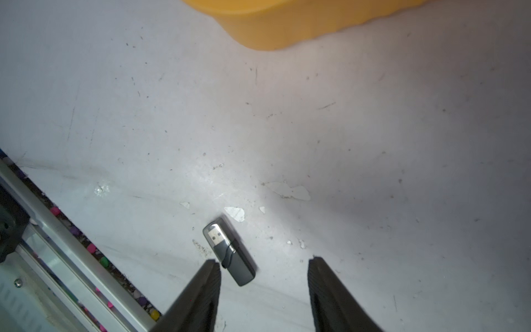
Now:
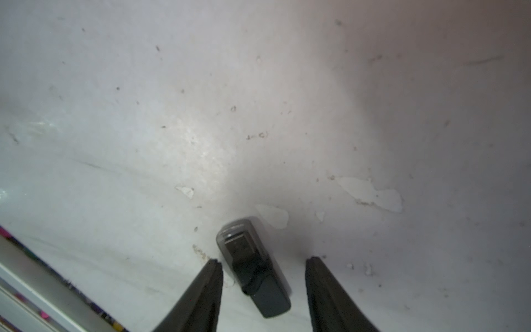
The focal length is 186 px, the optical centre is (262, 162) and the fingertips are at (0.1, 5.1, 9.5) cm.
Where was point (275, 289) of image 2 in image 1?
[242, 263]
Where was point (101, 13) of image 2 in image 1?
[135, 113]
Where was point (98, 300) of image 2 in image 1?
[140, 288]
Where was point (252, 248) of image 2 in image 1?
[223, 234]
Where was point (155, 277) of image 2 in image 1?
[173, 266]
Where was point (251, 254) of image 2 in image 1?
[223, 239]
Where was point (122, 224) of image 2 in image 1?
[153, 231]
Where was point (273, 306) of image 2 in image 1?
[243, 277]
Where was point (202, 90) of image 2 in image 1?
[188, 147]
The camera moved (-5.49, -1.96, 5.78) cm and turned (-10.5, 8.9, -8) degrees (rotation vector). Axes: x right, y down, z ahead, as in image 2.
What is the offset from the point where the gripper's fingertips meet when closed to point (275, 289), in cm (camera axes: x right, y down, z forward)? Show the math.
Same point in image 1: (242, 263)
Lens distortion: small
Corrected for the turn = (242, 263) rotated by (10.5, -8.9, 8) degrees = (204, 220)
Parallax in x = 204 - 275 = -71 px
Pixels from centre = 204 - 262 = -58 px
Depth = (focal length * move right - pixels from centre * move ahead) / parallax = (186 * (-5.49) - (-58) * 5.78) / (-71) = (-1021.14 - (-335.24)) / (-71) = -685.9 / (-71) = 9.7 cm
Right of the camera ≈ 0.7 cm
Down from the camera ≈ 6.1 cm
Offset = (right, down, depth) - fingertips = (0.7, 6.1, 9.7) - (0.1, 5.1, 9.5) = (0.6, 1.0, 0.2) cm
Between the fingers? yes
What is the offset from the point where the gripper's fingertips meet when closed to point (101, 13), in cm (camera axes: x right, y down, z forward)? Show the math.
Same point in image 1: (135, 113)
Lens distortion: small, but non-square pixels can throw off triangulation
Estimated depth ≈ 7.6 cm
Right of the camera ≈ -6.6 cm
Down from the camera ≈ -5.7 cm
Offset = (right, down, depth) - fingertips = (-6.6, -5.7, 7.6) - (0.1, 5.1, 9.5) = (-6.7, -10.8, -1.9) cm
Between the fingers? no
